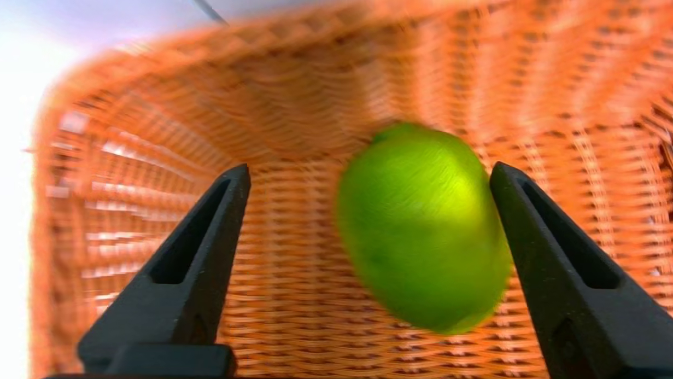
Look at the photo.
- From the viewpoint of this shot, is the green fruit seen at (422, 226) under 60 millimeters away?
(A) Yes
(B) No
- B
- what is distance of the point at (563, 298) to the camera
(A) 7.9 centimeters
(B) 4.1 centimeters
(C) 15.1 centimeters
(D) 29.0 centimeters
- A
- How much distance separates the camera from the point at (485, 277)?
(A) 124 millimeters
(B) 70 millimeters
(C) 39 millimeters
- A
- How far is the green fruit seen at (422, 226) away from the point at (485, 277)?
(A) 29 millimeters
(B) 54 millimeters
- A
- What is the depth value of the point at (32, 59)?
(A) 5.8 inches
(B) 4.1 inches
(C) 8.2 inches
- A
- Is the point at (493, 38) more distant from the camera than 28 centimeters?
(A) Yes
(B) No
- B
